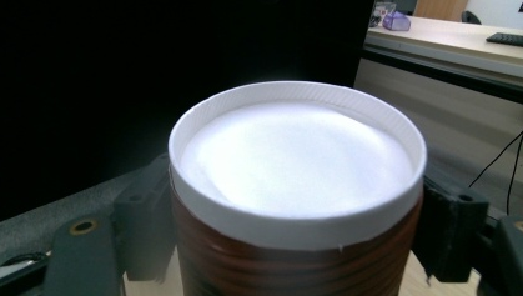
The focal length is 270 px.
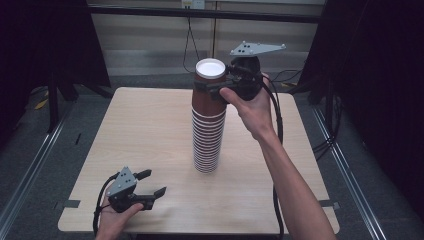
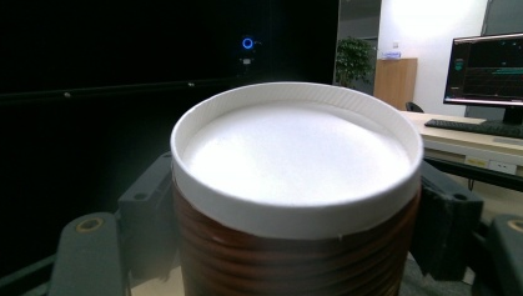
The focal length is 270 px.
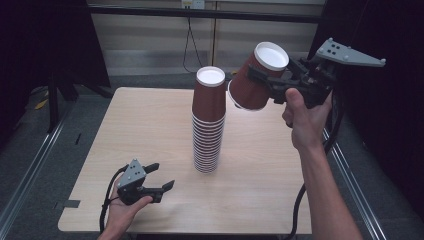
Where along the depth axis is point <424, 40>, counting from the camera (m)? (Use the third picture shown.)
I'd say 4.17 meters.
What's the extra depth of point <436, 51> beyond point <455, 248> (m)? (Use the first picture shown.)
That's about 1.19 meters.
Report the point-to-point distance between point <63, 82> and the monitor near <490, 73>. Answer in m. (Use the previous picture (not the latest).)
Roughly 2.03 meters.
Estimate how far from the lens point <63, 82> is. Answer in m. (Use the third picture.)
1.05 meters from the camera.
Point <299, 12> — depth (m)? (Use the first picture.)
Close to 1.13 meters.
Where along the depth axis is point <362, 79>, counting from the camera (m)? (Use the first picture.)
It's roughly 1.66 meters from the lens.
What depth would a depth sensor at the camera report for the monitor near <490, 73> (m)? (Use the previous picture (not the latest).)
About 1.43 meters from the camera.
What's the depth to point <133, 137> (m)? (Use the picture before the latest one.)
The depth is 1.24 meters.
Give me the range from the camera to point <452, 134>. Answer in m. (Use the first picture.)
The depth is 1.35 meters.
